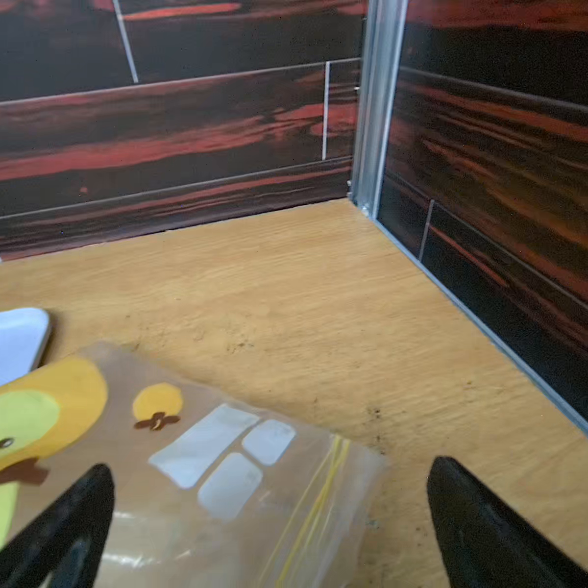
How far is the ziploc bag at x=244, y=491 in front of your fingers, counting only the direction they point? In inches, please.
approx. 0.9 in
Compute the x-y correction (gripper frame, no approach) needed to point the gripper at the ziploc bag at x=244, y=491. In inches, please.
left 0.4 in; down 1.6 in
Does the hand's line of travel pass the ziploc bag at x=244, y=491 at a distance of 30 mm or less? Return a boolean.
false
